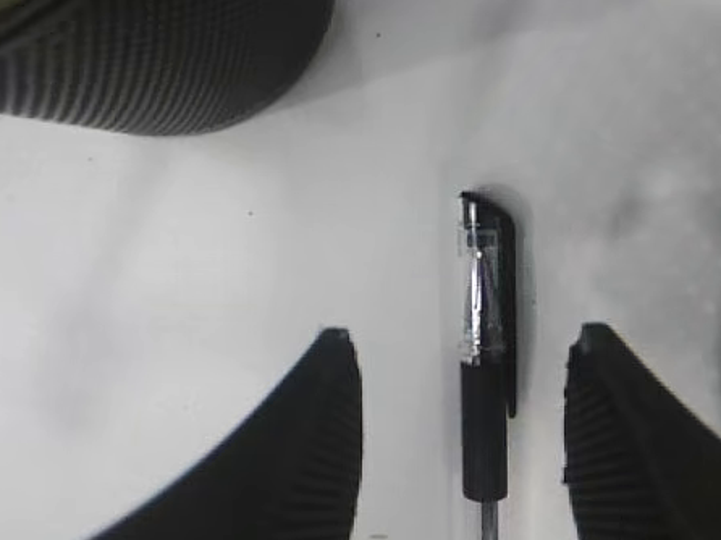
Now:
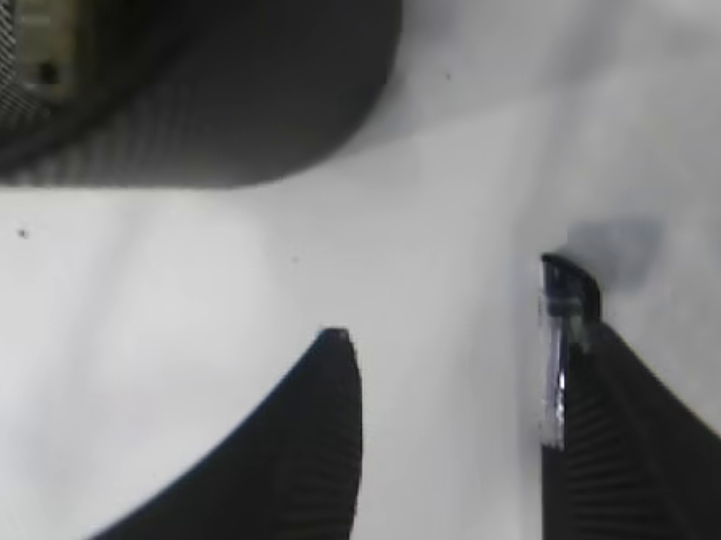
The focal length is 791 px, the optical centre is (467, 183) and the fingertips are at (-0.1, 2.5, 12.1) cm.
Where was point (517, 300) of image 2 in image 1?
[440, 231]
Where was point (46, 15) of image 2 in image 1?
out of view
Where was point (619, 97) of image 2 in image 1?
[536, 52]
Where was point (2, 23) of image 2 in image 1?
out of view
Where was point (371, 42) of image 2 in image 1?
out of view
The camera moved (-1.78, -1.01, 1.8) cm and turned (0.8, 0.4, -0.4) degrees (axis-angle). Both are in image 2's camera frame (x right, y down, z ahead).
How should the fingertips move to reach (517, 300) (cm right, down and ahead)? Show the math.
Match in image 1: (440, 231)
Lens distortion: small
With the camera's turn undone = (440, 231) rotated by (-0.8, -0.4, 0.4) degrees = (434, 242)
Parallax in x = 434 − 517 = -83 px
Pixels from centre = 434 − 467 = -33 px
Depth = (focal length × move right − pixels from centre × move ahead) / parallax = (791 × (-1.78) − (-33) × 1.8) / (-83) = (-1407.98 − (-59.4)) / (-83) = -1348.58 / (-83) = 16.2 cm
Right of the camera = (x − centre x) × depth / focal length = (517 − 467) × 16.2 / 791 = 1.0 cm
Down from the camera = (y − centre y) × depth / focal length = (300 − 183) × 16.2 / 791 = 2.4 cm
From the fingertips = (right, down, depth) − fingertips = (1.0, 2.4, 16.2) − (-0.1, 2.5, 12.1) = (1.1, -0.1, 4.1) cm
Would closing now pinch that exact spot? no
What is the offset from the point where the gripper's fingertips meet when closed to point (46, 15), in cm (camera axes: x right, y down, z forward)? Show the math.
Match in image 1: out of view, so can't triangulate
Depth ≈ 14.6 cm
Right of the camera = (x − centre x) × depth / focal length = (46 − 467) × 14.6 / 791 = -7.8 cm
Down from the camera = (y − centre y) × depth / focal length = (15 − 183) × 14.6 / 791 = -3.1 cm
From the fingertips = (right, down, depth) − fingertips = (-7.8, -3.1, 14.6) − (-0.1, 2.5, 12.1) = (-7.7, -5.6, 2.5) cm
Would closing now pinch that exact spot? no
